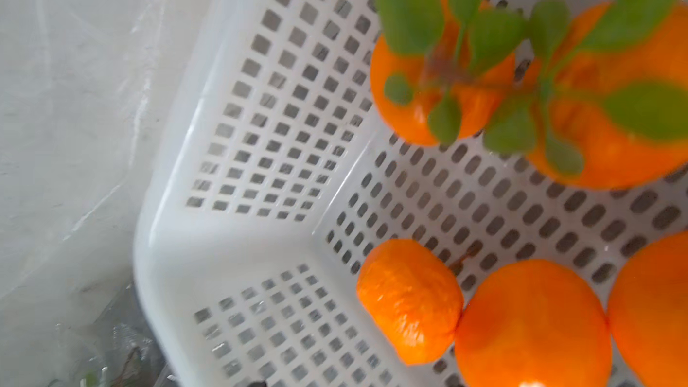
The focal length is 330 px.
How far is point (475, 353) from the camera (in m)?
0.13
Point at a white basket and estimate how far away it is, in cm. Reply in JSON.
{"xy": [288, 180], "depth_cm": 20.2}
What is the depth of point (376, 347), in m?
0.20
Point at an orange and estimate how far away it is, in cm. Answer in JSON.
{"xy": [531, 336], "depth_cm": 11.4}
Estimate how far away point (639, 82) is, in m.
0.09
